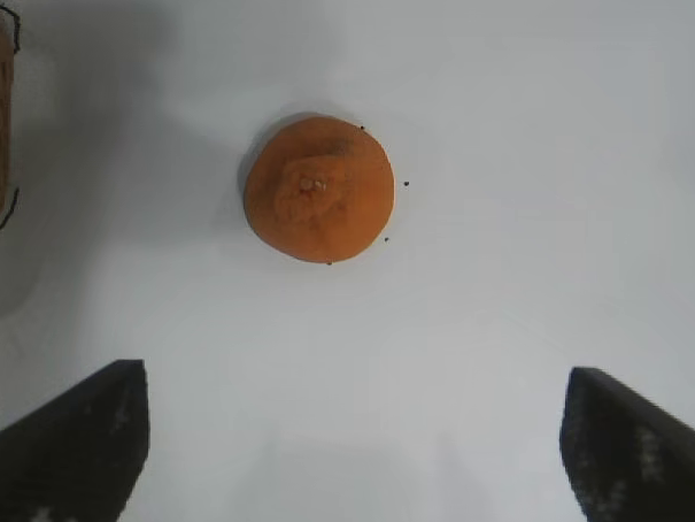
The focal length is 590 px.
Prompt: What's the camera's distance to the point at (226,437)?
[A] 4.3 in [B] 7.4 in [C] 12.8 in
Response: [C] 12.8 in

Prompt: camera to the point at (429,185) distance pls
[A] 12.2 in [B] 6.7 in [C] 22.1 in
Response: [A] 12.2 in

Prompt: Find the depth of the point at (295,146).
[A] 5.5 in [B] 11.9 in [C] 55.0 in [D] 25.5 in
Response: [B] 11.9 in

Prompt: Give the depth of the point at (519,123) relative to the camera.
[A] 7.6 in [B] 12.0 in [C] 29.6 in [D] 18.8 in
Response: [B] 12.0 in

Prompt: what's the real distance the point at (138,169) to the point at (226,437)
[A] 6.0 in [B] 4.3 in [C] 3.1 in
Response: [A] 6.0 in

Prompt: What's the depth of the point at (556,245) in this frame?
[A] 12.0 in [B] 18.4 in [C] 28.1 in
Response: [A] 12.0 in

